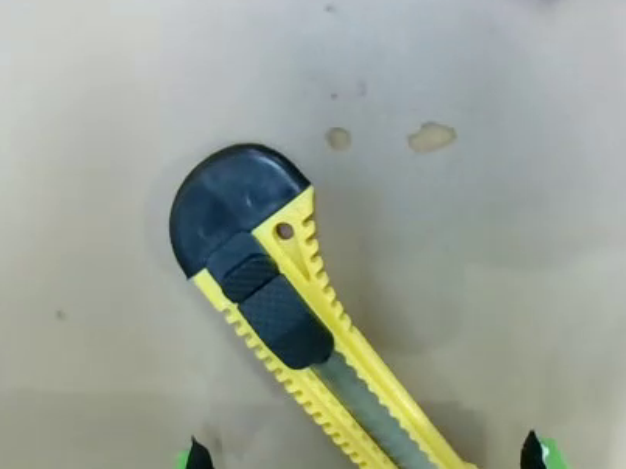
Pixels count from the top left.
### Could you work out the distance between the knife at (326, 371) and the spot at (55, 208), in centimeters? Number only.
8

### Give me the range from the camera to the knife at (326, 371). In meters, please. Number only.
0.14

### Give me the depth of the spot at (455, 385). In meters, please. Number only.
0.15

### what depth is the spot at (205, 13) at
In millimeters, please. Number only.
131

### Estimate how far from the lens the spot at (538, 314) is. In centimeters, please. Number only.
14

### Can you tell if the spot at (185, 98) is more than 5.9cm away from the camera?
yep

